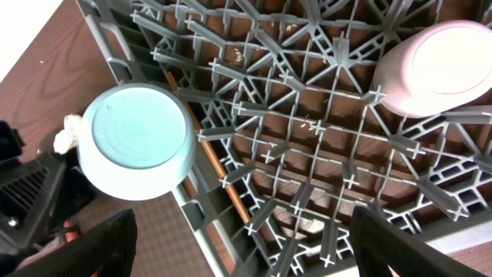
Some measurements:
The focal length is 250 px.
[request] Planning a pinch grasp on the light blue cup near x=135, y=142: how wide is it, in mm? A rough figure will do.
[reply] about 111 millimeters
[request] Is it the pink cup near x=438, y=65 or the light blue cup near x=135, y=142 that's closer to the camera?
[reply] the pink cup
